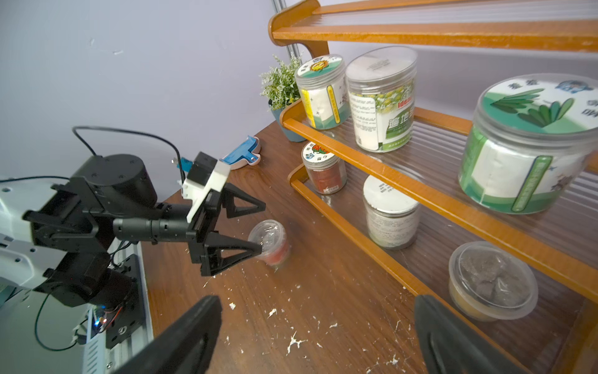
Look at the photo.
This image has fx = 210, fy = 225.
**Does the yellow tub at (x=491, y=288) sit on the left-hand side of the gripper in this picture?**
nope

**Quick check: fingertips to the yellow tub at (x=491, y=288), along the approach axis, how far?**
10.1 cm

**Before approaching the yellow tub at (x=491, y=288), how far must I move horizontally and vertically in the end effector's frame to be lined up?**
right 20.3 cm, then down 11.0 cm

